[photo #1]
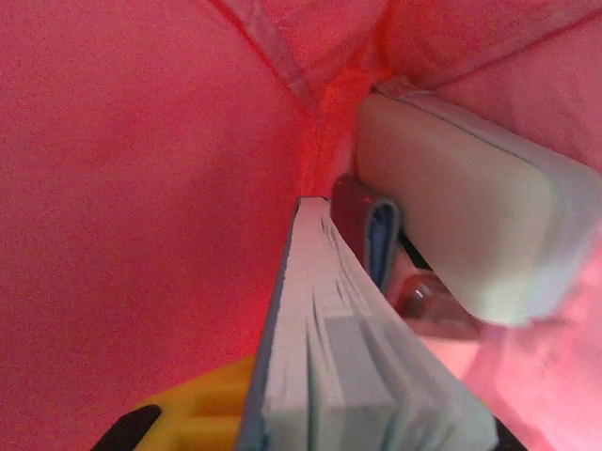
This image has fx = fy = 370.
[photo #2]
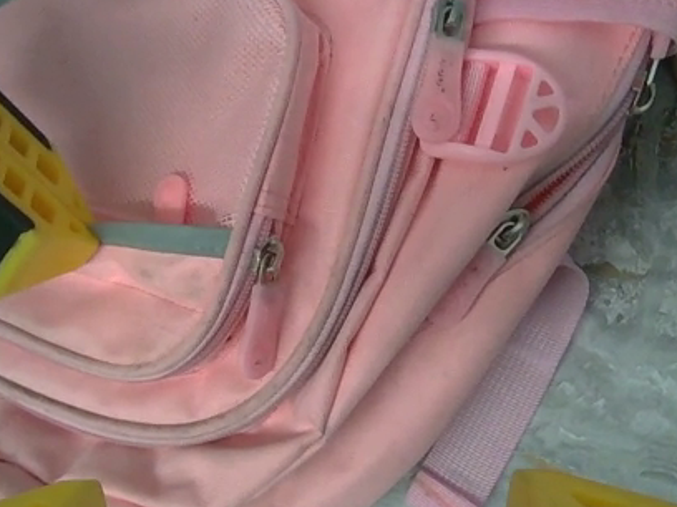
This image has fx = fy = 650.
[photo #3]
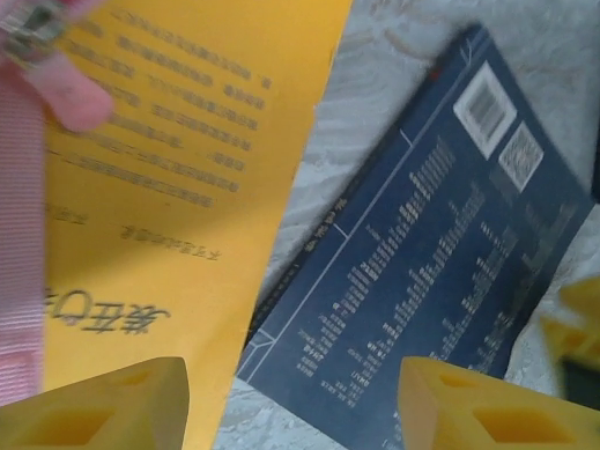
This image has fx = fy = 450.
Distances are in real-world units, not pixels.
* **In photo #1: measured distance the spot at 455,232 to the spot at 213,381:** 12.5 centimeters
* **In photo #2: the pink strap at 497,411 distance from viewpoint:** 24.2 centimeters
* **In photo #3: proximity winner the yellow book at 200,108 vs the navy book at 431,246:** The yellow book
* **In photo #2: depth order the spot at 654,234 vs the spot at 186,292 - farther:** The spot at 654,234
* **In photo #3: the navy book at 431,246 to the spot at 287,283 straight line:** 7.4 centimeters
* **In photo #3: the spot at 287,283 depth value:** 17.6 centimeters
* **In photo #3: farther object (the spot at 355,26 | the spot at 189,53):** The spot at 355,26
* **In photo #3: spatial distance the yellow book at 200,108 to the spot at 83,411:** 9.4 centimeters
